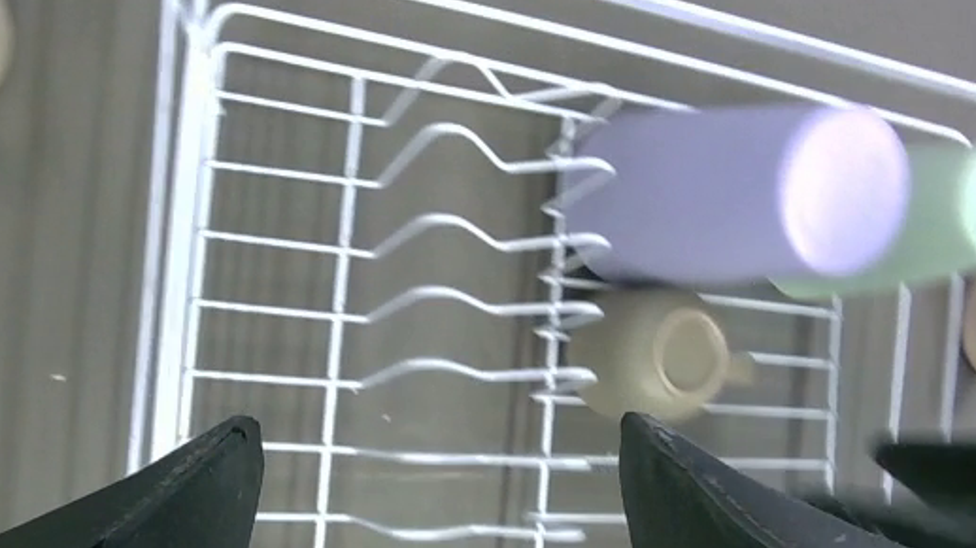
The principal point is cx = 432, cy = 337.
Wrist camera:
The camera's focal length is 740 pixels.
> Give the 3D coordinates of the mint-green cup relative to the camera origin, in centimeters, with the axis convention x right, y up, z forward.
(23.1, 5.2, 31.6)
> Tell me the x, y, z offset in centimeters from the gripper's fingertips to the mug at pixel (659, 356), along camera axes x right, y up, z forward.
(9.8, 1.1, 17.3)
